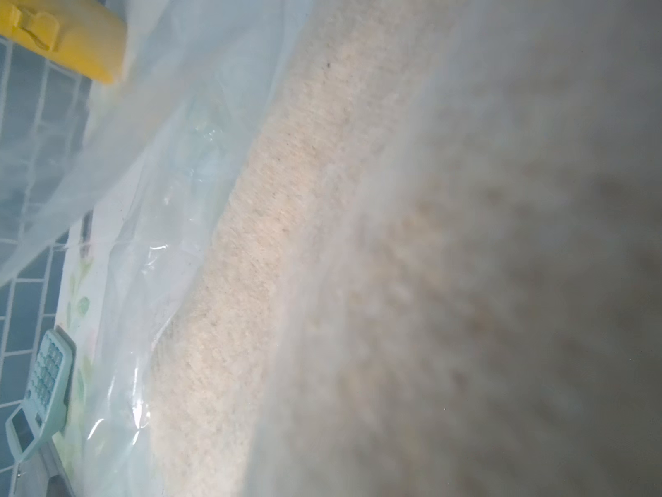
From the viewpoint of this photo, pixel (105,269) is three hundred fifty-eight millimetres away.
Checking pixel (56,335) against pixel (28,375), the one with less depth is pixel (56,335).
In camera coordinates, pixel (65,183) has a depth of four hundred ninety-two millimetres.
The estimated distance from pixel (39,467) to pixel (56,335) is two hundred two millimetres.
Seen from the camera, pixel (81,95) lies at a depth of five hundred three millimetres.
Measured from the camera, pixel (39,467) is four hundred nineteen millimetres away.
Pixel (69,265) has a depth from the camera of four hundred forty-seven millimetres.
